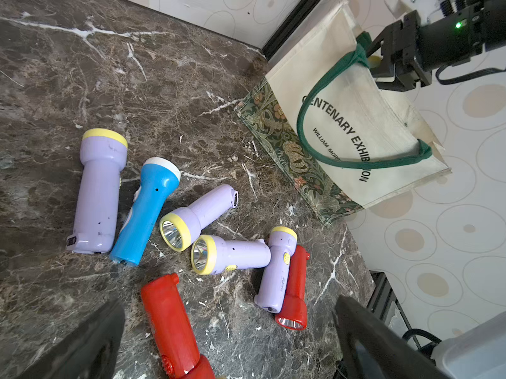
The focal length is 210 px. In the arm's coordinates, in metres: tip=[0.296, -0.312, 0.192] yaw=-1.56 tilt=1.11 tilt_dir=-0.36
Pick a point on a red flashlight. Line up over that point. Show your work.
Red flashlight: at (184, 363)
Spot straight below the gripper: (127, 314)
Error right in the image ≈ 0.052 m
Error up in the image ≈ -0.039 m
Image right, in the arm's axes = (cos(yaw), sin(yaw)) = (cos(-1.56), sin(-1.56)) = (0.011, -1.000)
Image up, in the arm's axes = (-sin(yaw), cos(yaw)) = (1.000, 0.011)
Move = error right × image right + error up × image up = 0.052 × (0.011, -1.000) + (-0.039) × (1.000, 0.011) = (-0.038, -0.052) m
New position = tip + move = (0.296, -0.312) + (-0.038, -0.052) = (0.258, -0.364) m
Length of the move = √((-0.038)² + (-0.052)²) = 0.064 m
Already lined up (within 0.02 m)? 0.064 ≥ 0.02, so no
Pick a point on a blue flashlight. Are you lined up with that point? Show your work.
Blue flashlight: at (161, 174)
Spot straight below the gripper: (127, 314)
Error right in the image ≈ -0.005 m (measured in the arm's xy plane; from this camera angle, the point appears right of the landing spot)
Error up in the image ≈ 0.135 m
Image right, in the arm's axes = (cos(yaw), sin(yaw)) = (cos(-1.56), sin(-1.56)) = (0.011, -1.000)
Image up, in the arm's axes = (-sin(yaw), cos(yaw)) = (1.000, 0.011)
Move = error right × image right + error up × image up = -0.005 × (0.011, -1.000) + 0.135 × (1.000, 0.011) = (0.135, 0.006) m
New position = tip + move = (0.296, -0.312) + (0.135, 0.006) = (0.431, -0.306) m
Length of the move = √(0.135² + 0.006²) = 0.135 m
Lined up (within 0.02 m)? 0.135 ≥ 0.02, so no
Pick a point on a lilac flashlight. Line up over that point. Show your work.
Lilac flashlight: at (104, 145)
Spot straight below the gripper: (127, 314)
Error right in the image ≈ -0.068 m
Error up in the image ≈ 0.146 m
Image right, in the arm's axes = (cos(yaw), sin(yaw)) = (cos(-1.56), sin(-1.56)) = (0.011, -1.000)
Image up, in the arm's axes = (-sin(yaw), cos(yaw)) = (1.000, 0.011)
Move = error right × image right + error up × image up = -0.068 × (0.011, -1.000) + 0.146 × (1.000, 0.011) = (0.145, 0.070) m
New position = tip + move = (0.296, -0.312) + (0.145, 0.070) = (0.441, -0.242) m
Length of the move = √(0.145² + 0.070²) = 0.161 m
Already lined up (within 0.02 m)? 0.161 ≥ 0.02, so no
